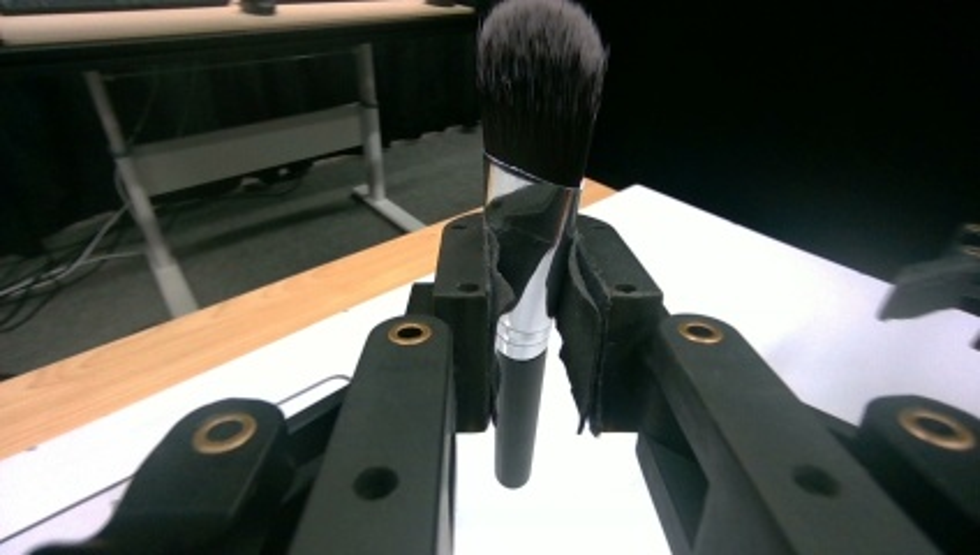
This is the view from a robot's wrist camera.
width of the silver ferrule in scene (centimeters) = 1.4
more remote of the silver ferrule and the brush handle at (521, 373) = brush handle
